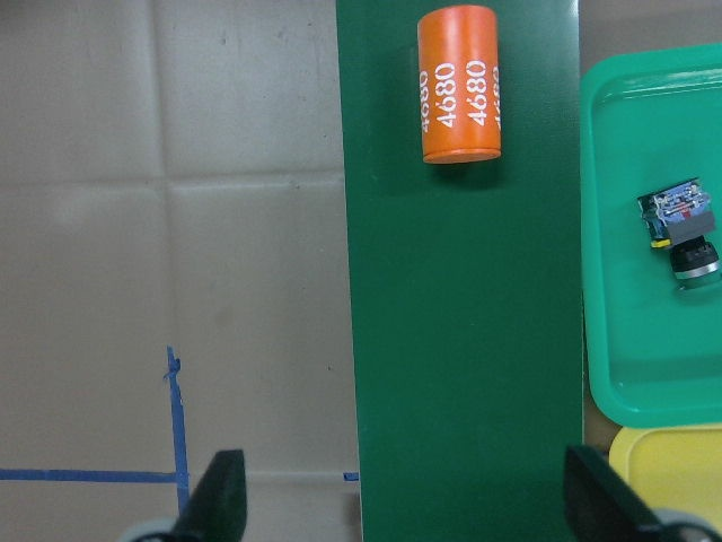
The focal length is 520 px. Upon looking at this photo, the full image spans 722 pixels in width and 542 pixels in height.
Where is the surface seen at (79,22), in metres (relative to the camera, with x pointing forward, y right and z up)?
(0.413, -0.230, 0.195)

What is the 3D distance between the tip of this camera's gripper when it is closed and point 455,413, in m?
0.192

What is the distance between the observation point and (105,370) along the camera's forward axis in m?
0.438

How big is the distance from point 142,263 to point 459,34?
11.82 inches

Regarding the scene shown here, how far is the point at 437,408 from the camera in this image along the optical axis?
34.3cm

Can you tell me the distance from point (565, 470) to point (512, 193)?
0.695 ft

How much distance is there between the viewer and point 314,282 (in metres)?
0.416

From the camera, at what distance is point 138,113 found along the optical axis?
0.415 m

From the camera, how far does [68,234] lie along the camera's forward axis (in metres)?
0.430

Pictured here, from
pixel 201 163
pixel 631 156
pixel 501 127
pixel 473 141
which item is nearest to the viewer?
pixel 473 141

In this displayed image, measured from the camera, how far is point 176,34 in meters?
0.407

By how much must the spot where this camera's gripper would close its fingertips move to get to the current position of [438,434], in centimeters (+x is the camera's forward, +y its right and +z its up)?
(18.5, 3.6, -5.0)

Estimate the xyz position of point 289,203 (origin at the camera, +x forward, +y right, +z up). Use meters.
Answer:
(0.412, -0.062, 0.050)

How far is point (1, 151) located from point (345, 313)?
0.315m

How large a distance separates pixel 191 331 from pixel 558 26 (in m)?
0.347

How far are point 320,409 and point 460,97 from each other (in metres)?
0.265

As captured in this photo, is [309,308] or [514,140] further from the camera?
[309,308]

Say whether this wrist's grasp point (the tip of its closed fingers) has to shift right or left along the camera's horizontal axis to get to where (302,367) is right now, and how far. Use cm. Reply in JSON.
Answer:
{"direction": "left", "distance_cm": 6.3}

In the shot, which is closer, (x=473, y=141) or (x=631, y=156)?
(x=473, y=141)

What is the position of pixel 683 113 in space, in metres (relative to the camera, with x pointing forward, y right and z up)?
(0.380, 0.231, 0.113)

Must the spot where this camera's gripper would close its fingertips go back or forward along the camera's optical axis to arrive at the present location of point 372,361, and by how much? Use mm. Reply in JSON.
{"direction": "forward", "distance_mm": 184}

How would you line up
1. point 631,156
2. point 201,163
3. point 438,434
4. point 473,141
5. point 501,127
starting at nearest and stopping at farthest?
point 473,141, point 501,127, point 438,434, point 631,156, point 201,163

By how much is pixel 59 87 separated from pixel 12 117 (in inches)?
1.89

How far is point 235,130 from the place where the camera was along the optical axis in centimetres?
41.0

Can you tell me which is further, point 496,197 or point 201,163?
point 201,163

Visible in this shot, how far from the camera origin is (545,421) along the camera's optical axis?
33.9 cm

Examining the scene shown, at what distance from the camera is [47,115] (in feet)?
1.385
